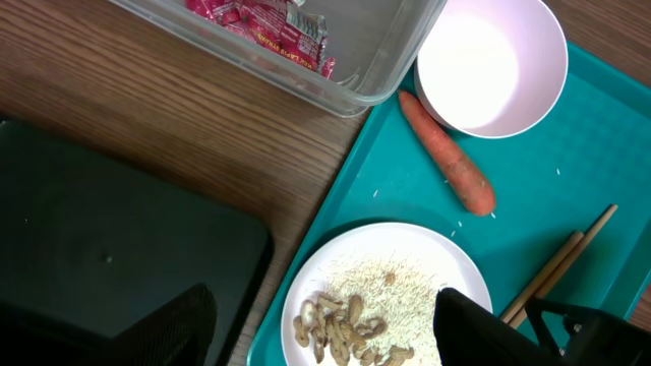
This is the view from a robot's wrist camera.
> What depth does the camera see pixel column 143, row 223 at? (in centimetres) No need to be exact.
29
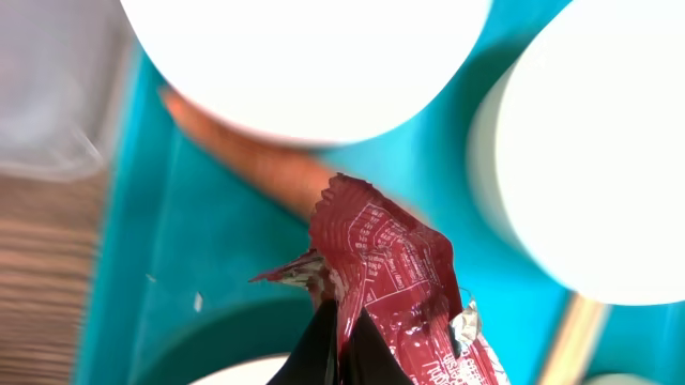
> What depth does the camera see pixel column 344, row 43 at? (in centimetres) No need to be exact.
12
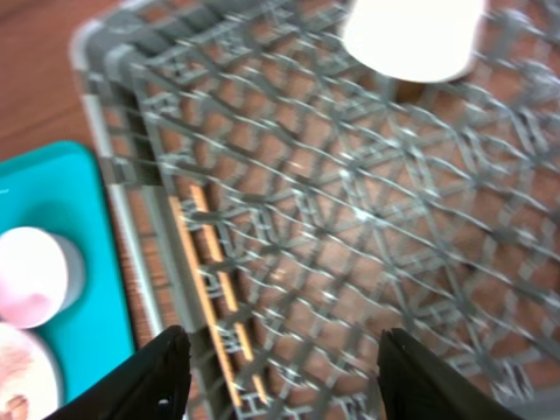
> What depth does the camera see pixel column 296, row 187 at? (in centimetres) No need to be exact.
40
